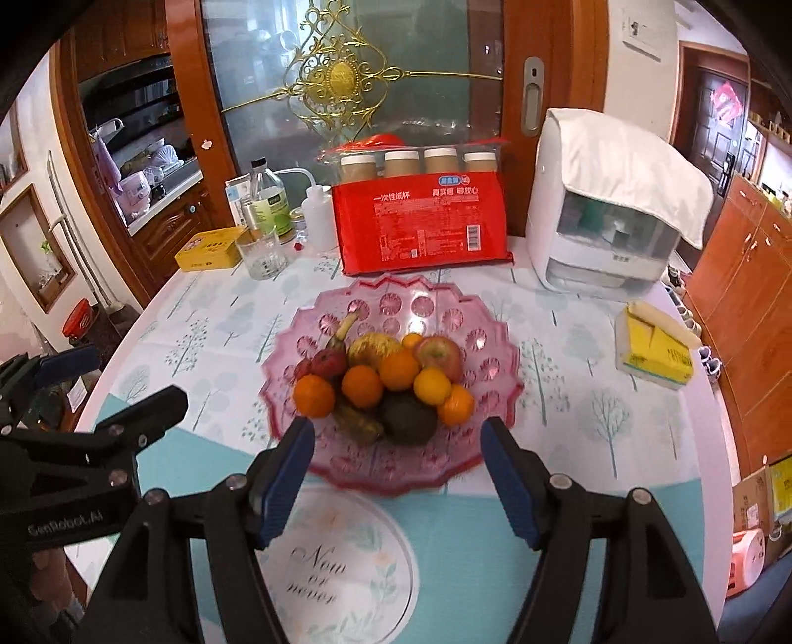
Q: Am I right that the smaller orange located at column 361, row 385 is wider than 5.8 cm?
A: no
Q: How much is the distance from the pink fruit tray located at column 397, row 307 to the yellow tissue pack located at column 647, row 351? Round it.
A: 36 cm
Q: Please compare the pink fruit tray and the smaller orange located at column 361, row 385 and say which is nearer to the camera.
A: the smaller orange
